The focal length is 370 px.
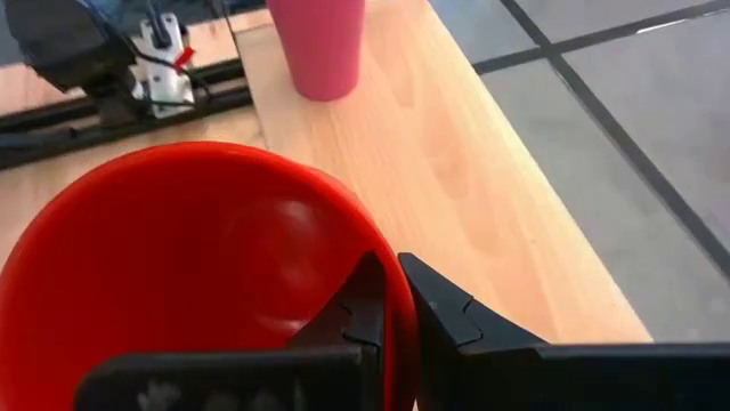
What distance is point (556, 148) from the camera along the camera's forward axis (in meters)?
1.438

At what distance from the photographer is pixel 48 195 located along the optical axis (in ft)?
1.444

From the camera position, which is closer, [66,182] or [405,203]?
[405,203]

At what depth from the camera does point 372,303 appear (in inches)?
2.88

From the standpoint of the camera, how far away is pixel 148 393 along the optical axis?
0.035m

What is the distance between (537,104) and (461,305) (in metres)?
1.690

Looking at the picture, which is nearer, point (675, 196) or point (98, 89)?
point (98, 89)

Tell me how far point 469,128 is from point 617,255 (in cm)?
123.7

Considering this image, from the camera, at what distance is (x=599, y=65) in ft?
5.414

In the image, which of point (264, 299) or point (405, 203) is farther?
point (405, 203)

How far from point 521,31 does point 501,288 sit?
6.243 ft

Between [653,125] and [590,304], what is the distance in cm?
167.1

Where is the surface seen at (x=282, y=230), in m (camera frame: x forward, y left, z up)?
(0.137, 0.030, -0.009)

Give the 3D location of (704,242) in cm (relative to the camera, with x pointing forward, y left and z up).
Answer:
(126.6, -117.7, -12.8)

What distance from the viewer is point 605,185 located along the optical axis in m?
1.367

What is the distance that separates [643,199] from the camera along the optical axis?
134.2 centimetres

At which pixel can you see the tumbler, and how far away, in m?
(325, 46), 0.270 m

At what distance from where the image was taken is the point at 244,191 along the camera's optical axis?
0.405 feet
